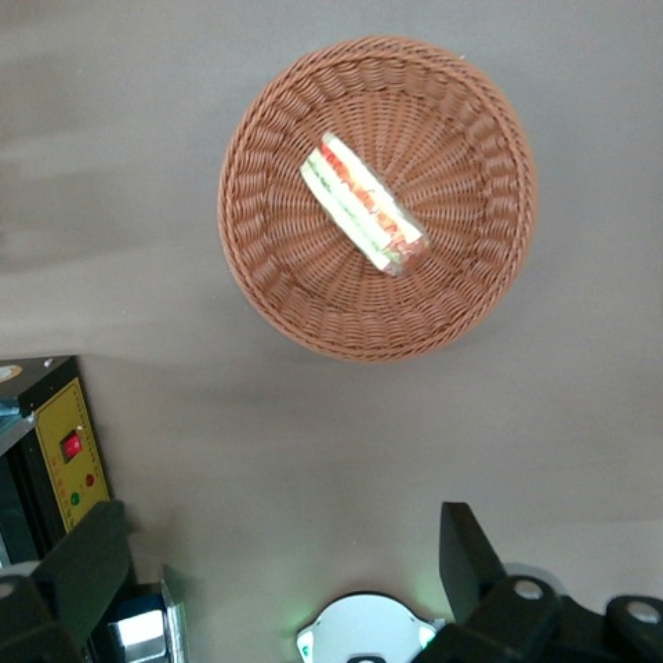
(1) 12 centimetres wide hole, the round reddish-brown basket located at <281, 283> pass or not
Solution: No.
(2) From the camera's point of view, is the round reddish-brown basket located at <281, 283> or the sandwich located at <362, 205> farther away?
Solution: The round reddish-brown basket.
(3) Can I get the width of the sandwich located at <362, 205>?
Solution: About 5.1 centimetres.
(4) How far does the yellow panel located at <68, 455> lie from the point of view of this shot?
Solution: About 58.0 centimetres.
